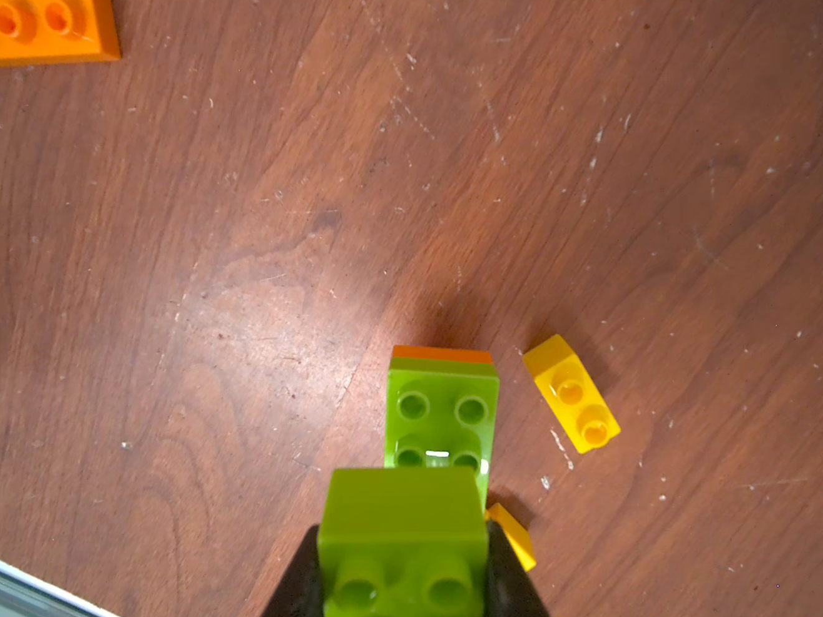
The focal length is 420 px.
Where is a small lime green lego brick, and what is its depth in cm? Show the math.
Position in the image: (402, 538)
Endpoints: (321, 574), (484, 571)
Size in pixels = √((484 − 321)² + (574 − 571)²) = 163 px
True size ≈ 3.1 cm
Distance = focal length × true size ÷ size in pixels = 420 × 3.1 ÷ 163 = 8.0 cm
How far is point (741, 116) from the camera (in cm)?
13.3
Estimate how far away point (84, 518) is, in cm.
18.7
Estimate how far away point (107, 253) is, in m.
0.156
